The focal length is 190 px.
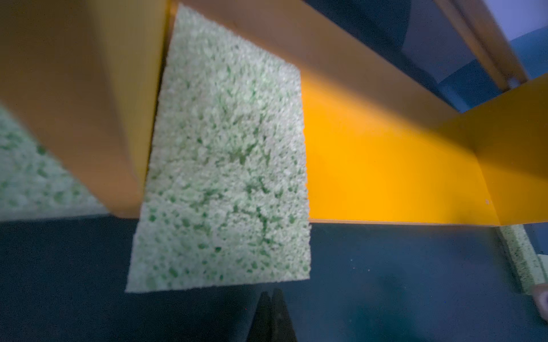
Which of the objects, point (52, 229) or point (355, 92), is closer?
point (52, 229)

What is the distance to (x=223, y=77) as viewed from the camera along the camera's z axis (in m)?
0.091

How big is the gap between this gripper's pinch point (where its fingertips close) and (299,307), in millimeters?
34

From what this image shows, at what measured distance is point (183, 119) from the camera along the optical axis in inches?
3.06

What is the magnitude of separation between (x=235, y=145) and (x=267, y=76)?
0.045 metres

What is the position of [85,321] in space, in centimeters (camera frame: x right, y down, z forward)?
(-7.0, 4.8, 7.2)

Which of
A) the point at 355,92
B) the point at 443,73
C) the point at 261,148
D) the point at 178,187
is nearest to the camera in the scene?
the point at 178,187

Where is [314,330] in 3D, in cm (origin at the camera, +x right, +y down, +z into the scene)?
(2.7, 8.4, 11.7)

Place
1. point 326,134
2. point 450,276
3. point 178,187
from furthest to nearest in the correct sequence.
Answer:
point 450,276, point 326,134, point 178,187

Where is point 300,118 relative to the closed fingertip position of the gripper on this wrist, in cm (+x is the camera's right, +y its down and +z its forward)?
(1.7, -8.5, 1.4)

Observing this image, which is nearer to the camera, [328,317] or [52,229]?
[52,229]

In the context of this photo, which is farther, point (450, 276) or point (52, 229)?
point (450, 276)

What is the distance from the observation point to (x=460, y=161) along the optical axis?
0.288m

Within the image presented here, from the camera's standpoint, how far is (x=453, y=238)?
0.792 feet

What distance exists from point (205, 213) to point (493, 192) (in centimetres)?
44.8

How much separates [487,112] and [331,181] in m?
0.380

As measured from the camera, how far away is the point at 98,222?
81 mm

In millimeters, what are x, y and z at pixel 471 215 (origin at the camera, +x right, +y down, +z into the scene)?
(272, 39, 259)

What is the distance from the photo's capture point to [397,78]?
245mm

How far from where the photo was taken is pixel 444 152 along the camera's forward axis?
26.6 centimetres

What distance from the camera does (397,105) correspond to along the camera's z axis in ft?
0.746

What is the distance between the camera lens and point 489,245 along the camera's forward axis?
294 mm

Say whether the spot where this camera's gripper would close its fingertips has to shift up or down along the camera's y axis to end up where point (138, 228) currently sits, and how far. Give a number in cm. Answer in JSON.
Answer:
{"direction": "up", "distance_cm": 3.7}

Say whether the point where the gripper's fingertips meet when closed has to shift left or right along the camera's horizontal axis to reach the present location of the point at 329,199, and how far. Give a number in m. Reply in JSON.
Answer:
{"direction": "right", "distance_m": 0.042}

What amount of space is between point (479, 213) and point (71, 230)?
42.5 cm
